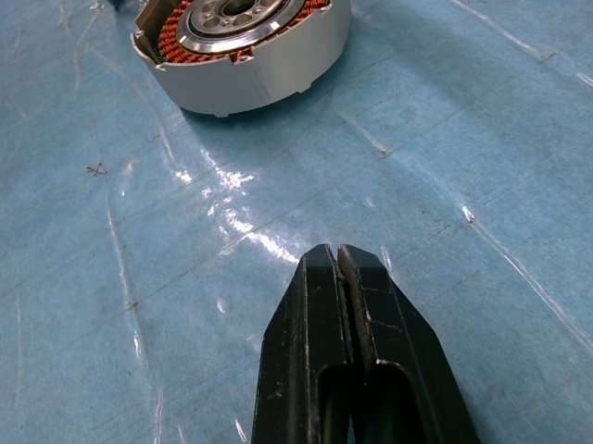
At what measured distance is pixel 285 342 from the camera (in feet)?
0.218

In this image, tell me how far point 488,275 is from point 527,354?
0.072 feet

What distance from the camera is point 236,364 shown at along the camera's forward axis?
11.1 centimetres

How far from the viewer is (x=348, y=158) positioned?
0.444ft

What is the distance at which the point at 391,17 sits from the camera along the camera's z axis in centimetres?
16.8

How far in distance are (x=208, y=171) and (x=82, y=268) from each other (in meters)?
0.064

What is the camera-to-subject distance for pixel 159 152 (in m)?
0.168

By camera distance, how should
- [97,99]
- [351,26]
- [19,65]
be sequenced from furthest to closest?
[19,65], [97,99], [351,26]

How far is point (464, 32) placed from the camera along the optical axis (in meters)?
0.151

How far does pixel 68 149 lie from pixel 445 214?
0.182 meters

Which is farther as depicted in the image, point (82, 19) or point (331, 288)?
point (82, 19)

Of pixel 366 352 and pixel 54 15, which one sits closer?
pixel 366 352

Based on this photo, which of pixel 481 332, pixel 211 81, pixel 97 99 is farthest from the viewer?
pixel 97 99

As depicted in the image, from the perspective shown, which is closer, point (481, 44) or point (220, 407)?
point (220, 407)

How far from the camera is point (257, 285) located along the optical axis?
12.2 centimetres

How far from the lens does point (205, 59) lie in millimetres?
145

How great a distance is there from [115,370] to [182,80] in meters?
0.106

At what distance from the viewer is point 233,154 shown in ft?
0.505

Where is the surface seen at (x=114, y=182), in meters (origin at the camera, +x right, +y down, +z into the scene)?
(-0.080, -0.019, 0.166)

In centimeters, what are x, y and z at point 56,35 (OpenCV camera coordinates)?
(-16.9, -13.7, 26.0)

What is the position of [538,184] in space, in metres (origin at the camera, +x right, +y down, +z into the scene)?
(0.076, -0.012, 0.112)

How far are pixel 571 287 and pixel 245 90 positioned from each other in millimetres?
121

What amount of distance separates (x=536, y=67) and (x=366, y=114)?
6.4cm
